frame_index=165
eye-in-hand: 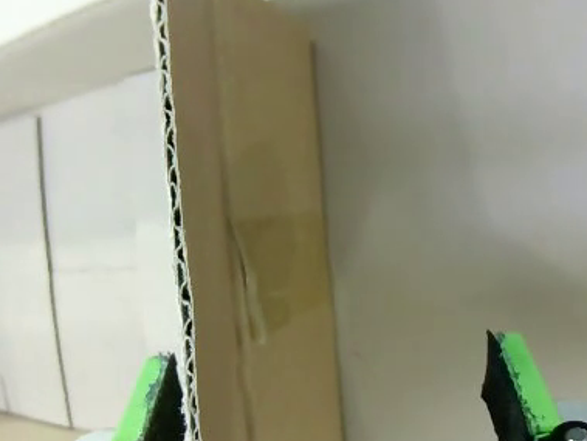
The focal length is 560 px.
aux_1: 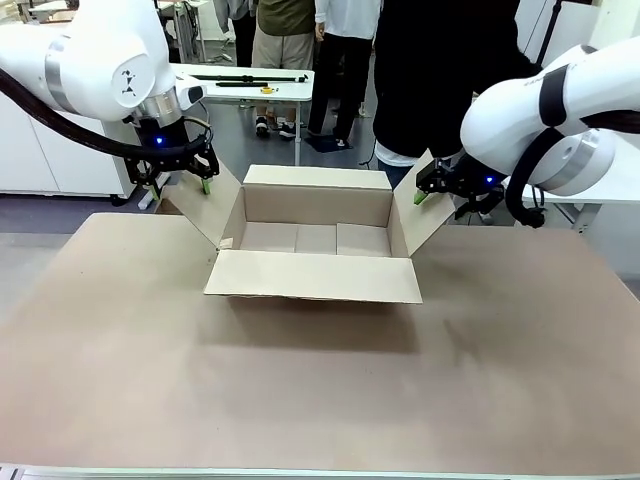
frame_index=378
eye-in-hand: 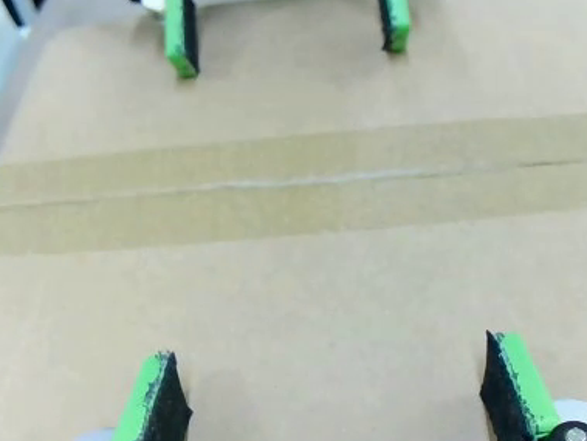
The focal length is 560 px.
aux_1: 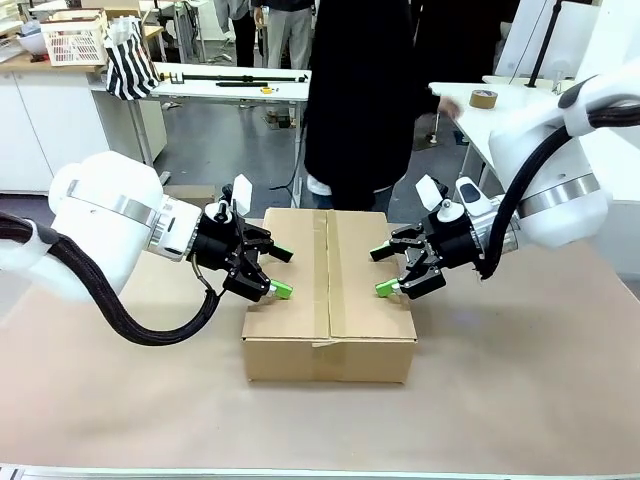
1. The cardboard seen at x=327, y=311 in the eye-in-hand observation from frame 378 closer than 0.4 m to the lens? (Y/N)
Y
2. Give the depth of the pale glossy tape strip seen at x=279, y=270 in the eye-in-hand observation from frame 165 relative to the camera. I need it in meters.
Its depth is about 0.244 m.
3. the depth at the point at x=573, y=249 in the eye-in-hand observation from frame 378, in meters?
Roughly 0.168 m.
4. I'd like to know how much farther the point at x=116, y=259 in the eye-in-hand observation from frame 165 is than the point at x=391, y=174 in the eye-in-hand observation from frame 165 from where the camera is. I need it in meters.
About 0.075 m further away.
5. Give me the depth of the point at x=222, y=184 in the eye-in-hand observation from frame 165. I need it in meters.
Roughly 0.188 m.
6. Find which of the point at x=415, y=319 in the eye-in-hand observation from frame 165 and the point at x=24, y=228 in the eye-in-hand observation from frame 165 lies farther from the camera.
Farther: the point at x=24, y=228 in the eye-in-hand observation from frame 165
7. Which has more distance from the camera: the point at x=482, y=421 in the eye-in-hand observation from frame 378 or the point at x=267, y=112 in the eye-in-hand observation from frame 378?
The point at x=267, y=112 in the eye-in-hand observation from frame 378, I'd say.
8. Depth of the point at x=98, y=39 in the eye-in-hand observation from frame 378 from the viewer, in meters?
0.266 m or so.
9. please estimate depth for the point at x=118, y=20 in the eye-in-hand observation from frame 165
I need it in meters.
It's roughly 0.251 m from the lens.
